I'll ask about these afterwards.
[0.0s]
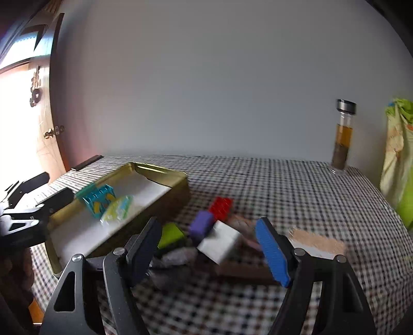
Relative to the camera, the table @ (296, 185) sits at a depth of 0.319 metres.
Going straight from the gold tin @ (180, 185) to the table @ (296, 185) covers 0.249 metres.
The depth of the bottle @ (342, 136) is 0.346 metres.
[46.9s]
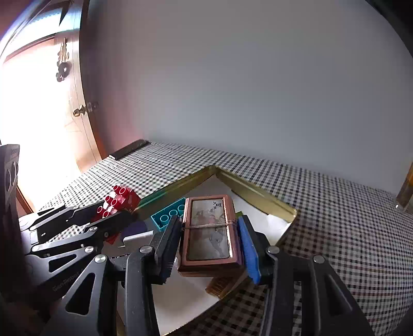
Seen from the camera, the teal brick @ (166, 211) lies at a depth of 0.232 metres.
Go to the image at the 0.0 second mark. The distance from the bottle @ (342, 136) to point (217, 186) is 0.410 metres.
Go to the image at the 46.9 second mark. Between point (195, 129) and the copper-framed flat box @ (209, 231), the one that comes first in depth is the copper-framed flat box @ (209, 231).
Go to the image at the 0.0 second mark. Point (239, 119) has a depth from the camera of 0.430 metres.
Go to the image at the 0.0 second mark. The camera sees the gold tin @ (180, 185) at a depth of 0.282 metres.
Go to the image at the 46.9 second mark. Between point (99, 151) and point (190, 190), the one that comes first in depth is point (190, 190).
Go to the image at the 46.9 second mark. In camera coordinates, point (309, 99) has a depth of 0.293 metres.
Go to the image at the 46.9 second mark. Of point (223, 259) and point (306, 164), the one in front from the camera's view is point (223, 259).
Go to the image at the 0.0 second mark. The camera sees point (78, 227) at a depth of 0.227 metres.
